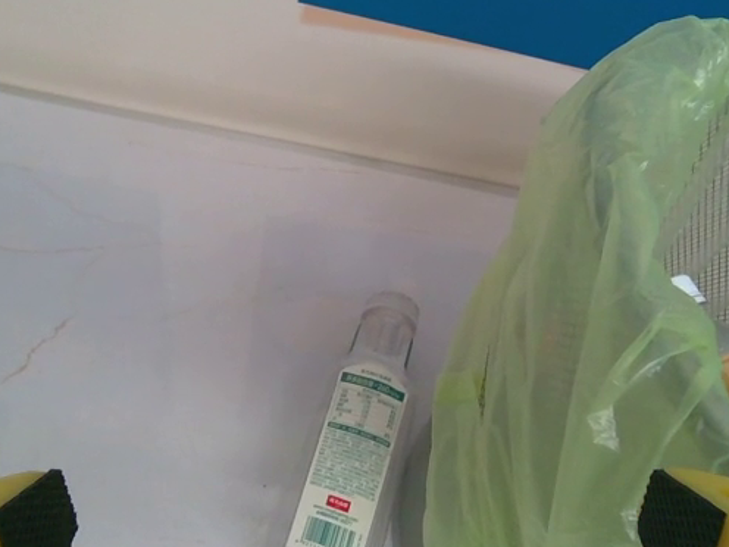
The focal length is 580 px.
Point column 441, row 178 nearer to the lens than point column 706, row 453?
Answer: No.
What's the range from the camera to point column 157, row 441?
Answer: The camera is 35.4 cm from point column 157, row 441.
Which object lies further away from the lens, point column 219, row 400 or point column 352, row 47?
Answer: Point column 352, row 47 is further.
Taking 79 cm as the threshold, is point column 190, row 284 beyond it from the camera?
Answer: No.
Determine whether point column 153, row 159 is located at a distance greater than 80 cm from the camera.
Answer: No.
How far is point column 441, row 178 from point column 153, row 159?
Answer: About 27.1 cm.
